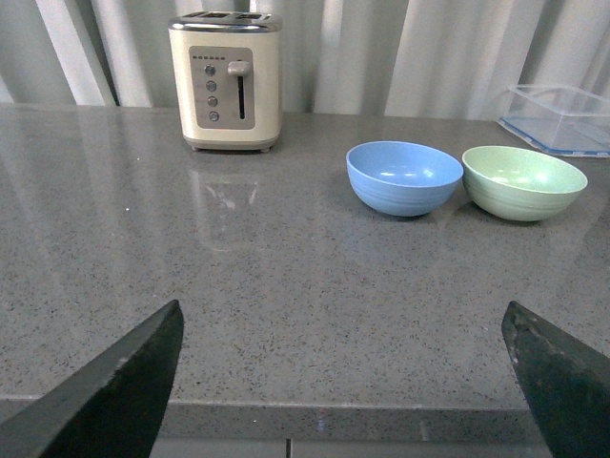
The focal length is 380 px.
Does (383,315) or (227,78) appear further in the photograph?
(227,78)

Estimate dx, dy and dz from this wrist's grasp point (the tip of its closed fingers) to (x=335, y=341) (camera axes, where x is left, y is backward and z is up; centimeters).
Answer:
(-1.3, -17.9, -5.7)

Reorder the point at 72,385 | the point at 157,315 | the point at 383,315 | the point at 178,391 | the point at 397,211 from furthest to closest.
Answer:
the point at 397,211 → the point at 383,315 → the point at 178,391 → the point at 157,315 → the point at 72,385

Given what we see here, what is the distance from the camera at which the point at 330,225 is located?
421mm

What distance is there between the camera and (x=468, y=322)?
30.2 cm

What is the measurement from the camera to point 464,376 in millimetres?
258

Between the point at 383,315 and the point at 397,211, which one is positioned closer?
the point at 383,315

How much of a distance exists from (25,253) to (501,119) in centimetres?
83.2

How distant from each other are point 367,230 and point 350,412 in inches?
8.45

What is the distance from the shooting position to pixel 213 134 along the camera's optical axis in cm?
56.1

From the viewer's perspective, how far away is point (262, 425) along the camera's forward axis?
0.797 feet

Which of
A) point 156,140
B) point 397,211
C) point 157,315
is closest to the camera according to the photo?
point 157,315

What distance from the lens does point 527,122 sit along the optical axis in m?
0.706

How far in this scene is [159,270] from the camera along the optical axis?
345mm

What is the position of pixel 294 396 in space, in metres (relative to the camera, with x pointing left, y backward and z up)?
(0.006, -0.241, -0.103)

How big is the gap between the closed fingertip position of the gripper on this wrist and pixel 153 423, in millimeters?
50

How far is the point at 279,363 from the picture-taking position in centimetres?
26.3

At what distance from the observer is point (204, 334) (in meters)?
0.282

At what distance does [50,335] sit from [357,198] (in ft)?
1.129

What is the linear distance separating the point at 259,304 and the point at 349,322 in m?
0.074

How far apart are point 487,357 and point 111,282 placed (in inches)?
12.13

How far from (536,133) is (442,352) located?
583mm

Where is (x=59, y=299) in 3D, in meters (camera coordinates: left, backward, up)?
(0.201, -0.308, -0.053)

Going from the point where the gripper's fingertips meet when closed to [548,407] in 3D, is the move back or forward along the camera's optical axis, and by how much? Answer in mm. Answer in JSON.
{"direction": "back", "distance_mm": 18}

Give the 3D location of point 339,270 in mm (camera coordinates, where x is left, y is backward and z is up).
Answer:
(-32, -353, -33)

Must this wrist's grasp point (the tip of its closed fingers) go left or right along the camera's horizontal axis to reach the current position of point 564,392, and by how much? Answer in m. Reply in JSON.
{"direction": "right", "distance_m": 0.046}

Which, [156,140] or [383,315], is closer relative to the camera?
[383,315]
